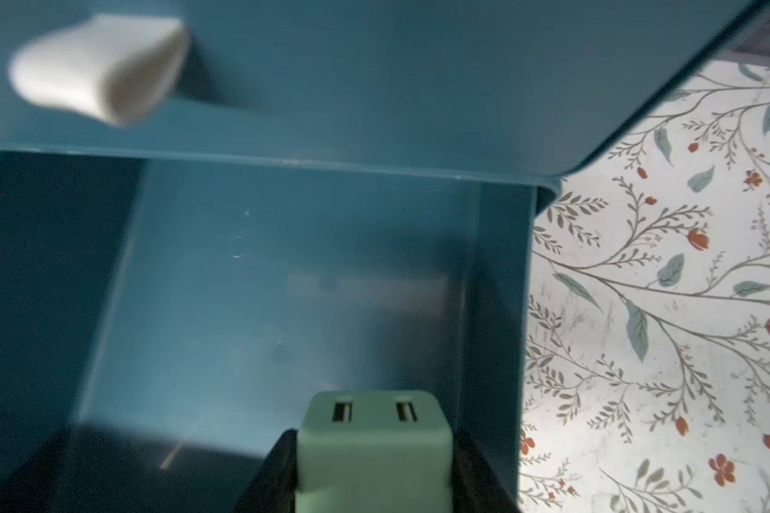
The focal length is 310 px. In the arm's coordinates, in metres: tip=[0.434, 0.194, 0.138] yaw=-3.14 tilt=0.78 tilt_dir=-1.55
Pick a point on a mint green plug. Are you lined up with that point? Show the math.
Mint green plug: pixel (373, 458)
Spot straight below the gripper: (382, 448)
Offset right in the picture ≈ -0.002 m
Offset up in the picture ≈ 0.001 m
Picture right, in the arm's axes = (cos(yaw), sin(yaw)) = (cos(-3.14), sin(-3.14)) = (-1.000, -0.002)
Picture up, in the arm's axes = (-sin(yaw), cos(yaw)) = (0.002, -1.000)
Move = offset right × picture right + offset up × picture up = -0.002 × (-1.000, -0.002) + 0.001 × (0.002, -1.000) = (0.002, -0.001) m
New position = tip + move = (0.434, 0.194) + (0.002, -0.001) = (0.436, 0.193) m
Length of the move = √(0.002² + (-0.001)²) = 0.002 m
Lined up (within 0.02 m)? 0.002 < 0.02, so yes
